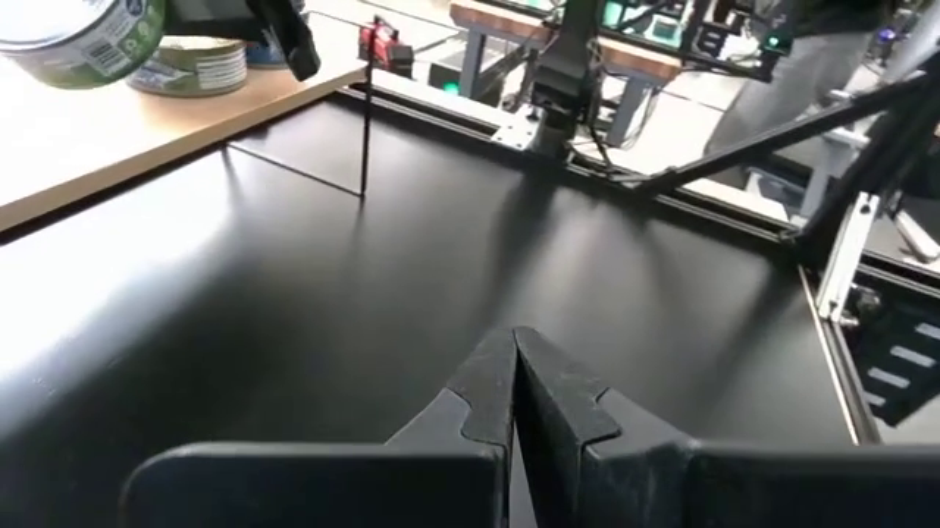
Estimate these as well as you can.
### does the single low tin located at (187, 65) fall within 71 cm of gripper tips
yes

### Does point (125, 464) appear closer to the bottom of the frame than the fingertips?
yes

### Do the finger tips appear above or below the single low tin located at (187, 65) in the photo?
below

